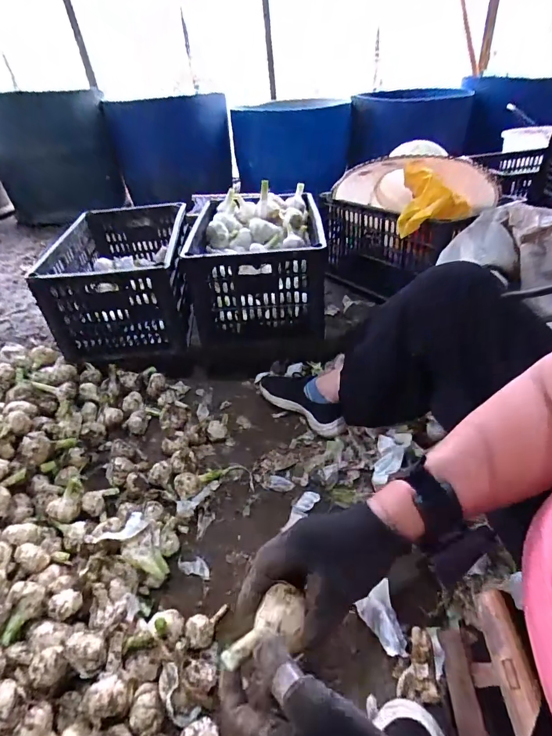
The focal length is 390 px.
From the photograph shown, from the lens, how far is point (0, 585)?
0.531 metres

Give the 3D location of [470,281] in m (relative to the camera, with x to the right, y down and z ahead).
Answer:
(0.269, -0.120, 0.545)

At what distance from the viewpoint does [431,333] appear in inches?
24.20

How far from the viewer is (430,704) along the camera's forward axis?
18.94 inches

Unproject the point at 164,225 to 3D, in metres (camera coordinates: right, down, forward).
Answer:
(-0.324, -0.413, 1.149)

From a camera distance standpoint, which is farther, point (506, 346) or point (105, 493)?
point (105, 493)

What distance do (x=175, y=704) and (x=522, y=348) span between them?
2.211 feet

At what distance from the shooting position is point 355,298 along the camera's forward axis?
3.493 ft

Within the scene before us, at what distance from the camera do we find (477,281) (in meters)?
0.544

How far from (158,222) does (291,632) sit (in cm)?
110.6

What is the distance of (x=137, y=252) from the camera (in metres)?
1.181

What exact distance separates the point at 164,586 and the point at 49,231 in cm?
166.3

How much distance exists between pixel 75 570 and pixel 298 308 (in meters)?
0.636

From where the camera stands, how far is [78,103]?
1.706 m

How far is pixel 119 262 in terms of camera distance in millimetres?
1164

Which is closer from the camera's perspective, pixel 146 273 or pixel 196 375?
pixel 146 273

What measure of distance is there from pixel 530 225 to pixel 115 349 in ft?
3.021

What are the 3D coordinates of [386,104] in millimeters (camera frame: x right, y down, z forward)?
(490, -1170, 1755)

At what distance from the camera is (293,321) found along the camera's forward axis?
910 mm

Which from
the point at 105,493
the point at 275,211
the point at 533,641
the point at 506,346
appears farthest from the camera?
the point at 275,211

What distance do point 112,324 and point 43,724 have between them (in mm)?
683

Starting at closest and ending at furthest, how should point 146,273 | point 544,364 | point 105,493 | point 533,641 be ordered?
1. point 533,641
2. point 544,364
3. point 105,493
4. point 146,273

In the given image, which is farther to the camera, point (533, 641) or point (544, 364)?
point (544, 364)
